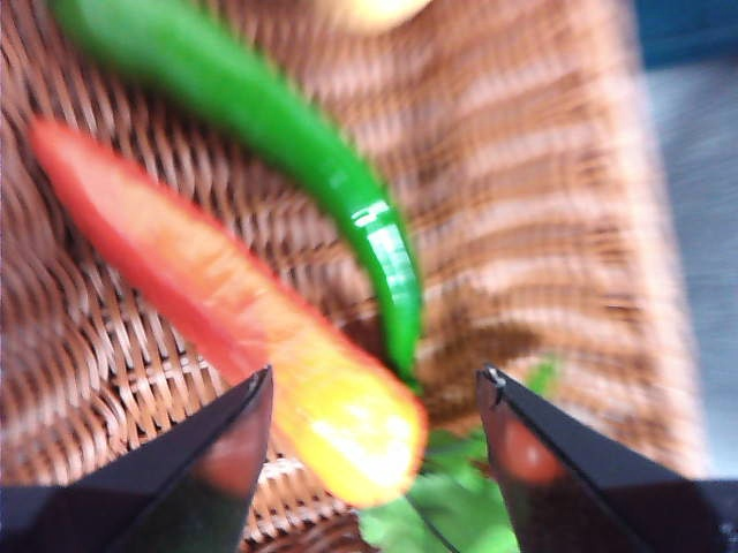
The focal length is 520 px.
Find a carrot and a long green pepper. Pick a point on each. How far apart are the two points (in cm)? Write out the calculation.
Carrot: pixel (218, 288), depth ≈ 14.5 cm
Long green pepper: pixel (310, 160), depth ≈ 15.5 cm
Gap in the image plane ≈ 4.5 cm
Depth gap = 15.5 - 14.5 = 1.0 cm
Straight-line distance = √(gap in the image plane² + depth gap²) = √(4.5² + 1.0²) = 4.6 cm
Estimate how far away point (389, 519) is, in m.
0.16
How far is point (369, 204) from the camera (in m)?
0.16
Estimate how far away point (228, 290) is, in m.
0.14
